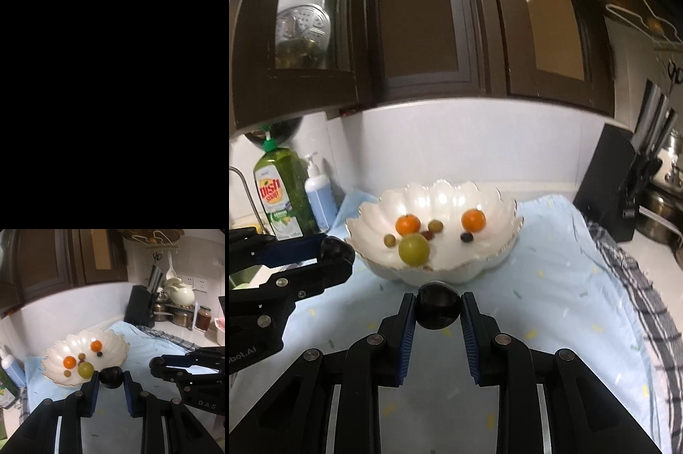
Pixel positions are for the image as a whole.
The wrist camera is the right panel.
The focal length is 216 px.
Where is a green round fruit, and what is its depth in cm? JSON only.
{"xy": [414, 249], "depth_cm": 30.9}
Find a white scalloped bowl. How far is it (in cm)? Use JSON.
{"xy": [491, 203], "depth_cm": 39.1}
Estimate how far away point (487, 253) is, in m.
0.319
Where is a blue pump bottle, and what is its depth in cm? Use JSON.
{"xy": [320, 197], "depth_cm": 40.4}
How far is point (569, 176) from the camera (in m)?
0.453
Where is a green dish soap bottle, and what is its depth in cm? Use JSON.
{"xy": [283, 188], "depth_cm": 34.9}
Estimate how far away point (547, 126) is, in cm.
38.7
